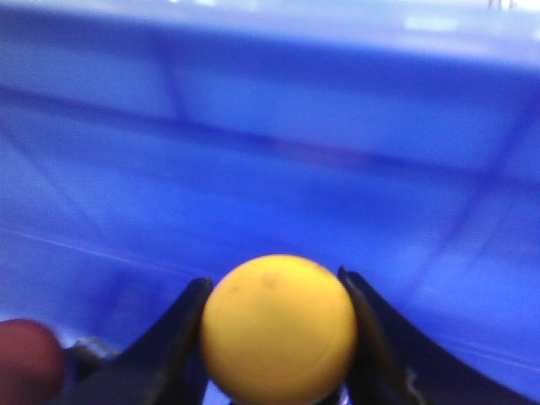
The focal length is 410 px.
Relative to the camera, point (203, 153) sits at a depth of 12 cm.
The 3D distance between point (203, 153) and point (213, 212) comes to 4 cm.
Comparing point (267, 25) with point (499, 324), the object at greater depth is point (499, 324).
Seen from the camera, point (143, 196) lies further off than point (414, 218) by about 4 cm.
